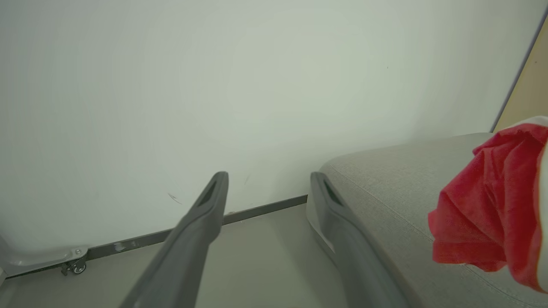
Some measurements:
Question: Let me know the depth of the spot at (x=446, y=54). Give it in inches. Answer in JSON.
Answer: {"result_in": 38.5}

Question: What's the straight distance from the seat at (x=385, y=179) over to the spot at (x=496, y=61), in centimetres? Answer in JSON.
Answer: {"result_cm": 142.0}

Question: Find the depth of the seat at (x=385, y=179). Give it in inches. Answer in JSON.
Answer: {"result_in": 21.0}

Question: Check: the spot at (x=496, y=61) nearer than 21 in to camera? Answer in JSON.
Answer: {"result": false}

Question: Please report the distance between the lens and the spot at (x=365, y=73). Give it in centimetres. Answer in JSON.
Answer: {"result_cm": 83.4}

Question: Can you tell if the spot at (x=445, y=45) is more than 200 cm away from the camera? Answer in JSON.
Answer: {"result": false}

